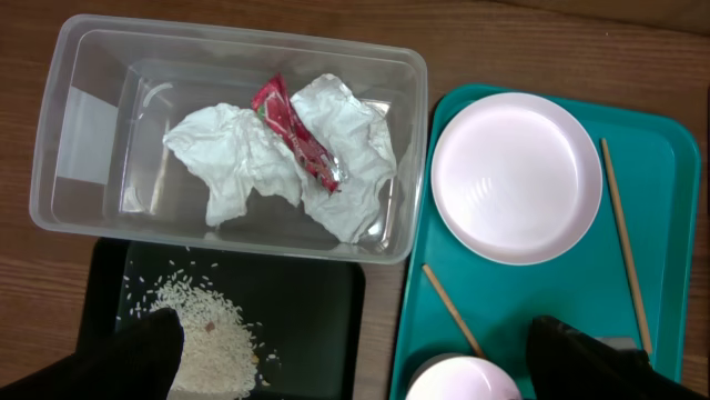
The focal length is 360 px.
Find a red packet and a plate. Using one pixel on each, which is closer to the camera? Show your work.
Red packet: pixel (272, 106), depth ≈ 36.3 cm
Plate: pixel (516, 167), depth ≈ 40.9 cm
Compare the depths: 36.3 < 40.9
Closer to the camera: red packet
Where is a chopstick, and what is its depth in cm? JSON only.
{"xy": [632, 276], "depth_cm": 40.0}
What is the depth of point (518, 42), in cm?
42.4
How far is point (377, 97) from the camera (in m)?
0.40
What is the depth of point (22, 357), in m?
0.38
